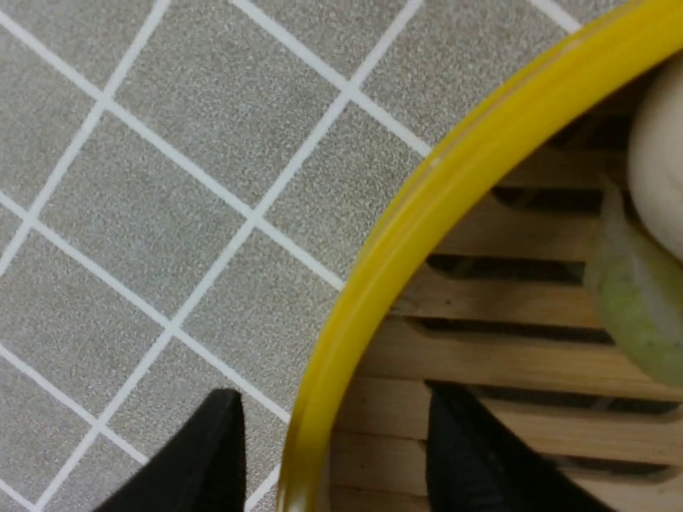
Input: What is the depth value of the point at (613,483), in cm? Roughly is fine.
Output: Maybe 14 centimetres.
Input: Could you check if the point at (452,285) is closer to the camera than 9.4 centimetres?
Output: no
Input: camera to the green dumpling seen at (661,321) longer than camera to the point at (304,261)?
Output: no
Input: Tell me the distance between the camera and the point at (143,446). Use cm. Roughly is fine.
Output: It's roughly 19 centimetres from the lens.
Input: From where this photo was taken, how far away is the point at (316,432), in cm? Roughly is fine.
Output: Depth: 11 centimetres.
